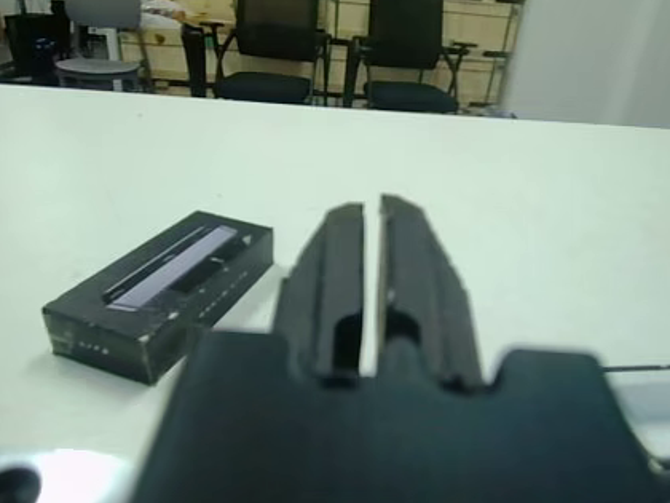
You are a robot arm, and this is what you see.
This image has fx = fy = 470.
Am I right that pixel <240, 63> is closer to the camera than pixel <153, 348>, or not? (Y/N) N
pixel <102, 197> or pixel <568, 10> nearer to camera Pixel <102, 197>
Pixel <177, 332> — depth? ~21.1 cm
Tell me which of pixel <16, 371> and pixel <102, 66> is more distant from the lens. Pixel <102, 66>
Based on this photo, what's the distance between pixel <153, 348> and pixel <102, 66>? ~205.3 cm
